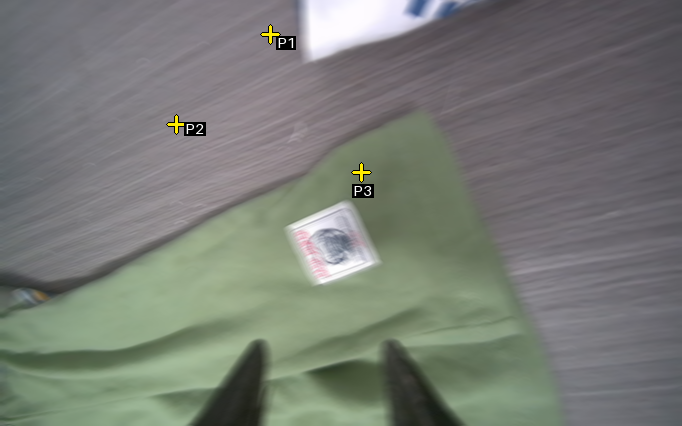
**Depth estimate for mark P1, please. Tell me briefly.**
15.0 centimeters from the camera.

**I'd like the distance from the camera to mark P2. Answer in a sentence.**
It's roughly 17.3 centimeters from the lens.

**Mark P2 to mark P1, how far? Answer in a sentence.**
It's about 8.9 centimeters.

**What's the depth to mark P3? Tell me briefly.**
Close to 14.1 centimeters.

